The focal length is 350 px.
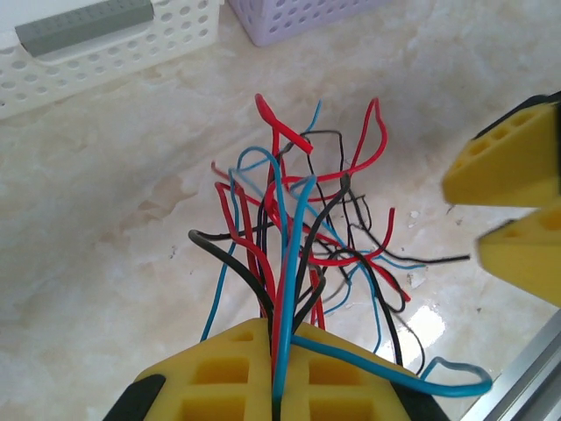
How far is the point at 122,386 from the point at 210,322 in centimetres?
7.2

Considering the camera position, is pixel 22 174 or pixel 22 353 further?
pixel 22 174

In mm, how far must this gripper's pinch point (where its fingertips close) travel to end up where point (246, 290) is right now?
174

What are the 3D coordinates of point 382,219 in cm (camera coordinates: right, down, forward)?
(9.3, 0.5, 29.6)

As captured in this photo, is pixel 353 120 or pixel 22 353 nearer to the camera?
pixel 22 353

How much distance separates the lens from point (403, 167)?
0.312 m

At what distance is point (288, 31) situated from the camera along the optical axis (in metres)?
0.312

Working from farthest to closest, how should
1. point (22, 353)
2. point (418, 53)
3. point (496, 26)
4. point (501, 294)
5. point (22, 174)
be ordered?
point (496, 26) → point (418, 53) → point (501, 294) → point (22, 174) → point (22, 353)

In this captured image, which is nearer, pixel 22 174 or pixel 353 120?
pixel 22 174

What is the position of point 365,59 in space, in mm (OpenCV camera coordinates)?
(88, -150, 335)

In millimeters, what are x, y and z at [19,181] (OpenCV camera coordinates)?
(-192, -24, 257)

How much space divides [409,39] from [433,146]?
0.118m

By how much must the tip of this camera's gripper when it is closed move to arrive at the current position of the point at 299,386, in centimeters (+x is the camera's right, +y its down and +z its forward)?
(0.4, -0.3, -3.2)

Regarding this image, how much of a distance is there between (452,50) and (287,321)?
0.389 meters

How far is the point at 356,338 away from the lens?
10.57 inches

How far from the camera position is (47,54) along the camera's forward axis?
21.4 cm

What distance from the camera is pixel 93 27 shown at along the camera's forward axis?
0.692 feet

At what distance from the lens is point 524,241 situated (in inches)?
4.72

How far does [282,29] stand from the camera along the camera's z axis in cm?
30.4

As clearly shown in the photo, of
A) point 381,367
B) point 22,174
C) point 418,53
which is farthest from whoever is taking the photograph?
point 418,53

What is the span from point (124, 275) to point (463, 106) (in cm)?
34.6

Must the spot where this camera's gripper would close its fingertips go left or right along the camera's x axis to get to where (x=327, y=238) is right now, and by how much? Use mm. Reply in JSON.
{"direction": "right", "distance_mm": 42}

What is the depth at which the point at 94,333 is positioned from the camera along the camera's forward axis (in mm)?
240

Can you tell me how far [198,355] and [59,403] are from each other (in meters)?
0.223

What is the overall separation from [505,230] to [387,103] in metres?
0.227

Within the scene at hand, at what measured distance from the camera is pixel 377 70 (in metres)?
0.333

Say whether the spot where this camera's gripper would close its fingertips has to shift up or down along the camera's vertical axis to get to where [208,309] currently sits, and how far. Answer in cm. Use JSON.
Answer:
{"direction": "down", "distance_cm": 3.7}
